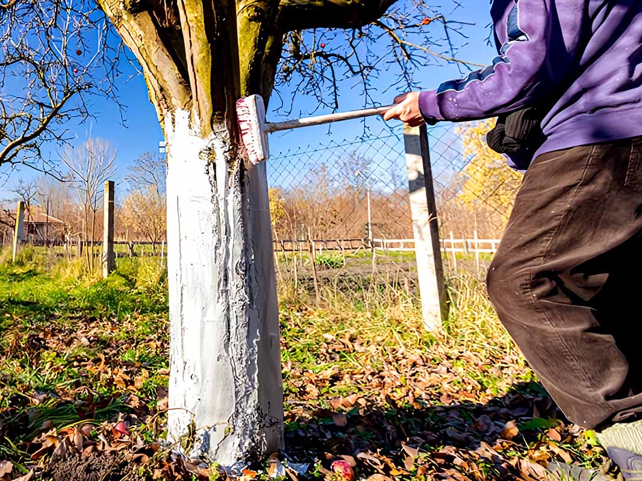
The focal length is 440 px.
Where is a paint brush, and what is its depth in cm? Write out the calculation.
Pixel: (263, 127)
Edge pixels: (239, 129), (391, 105)
Apparent size = sqrt((391 - 239)**2 + (129 - 105)**2) = 154 px
True size ~ 45.0 cm
Depth = focal length * true size / apparent size = 440 * 45.0 / 154 = 128.6 cm
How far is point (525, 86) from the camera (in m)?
1.145
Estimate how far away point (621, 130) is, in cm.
110.5
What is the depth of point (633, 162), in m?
1.109
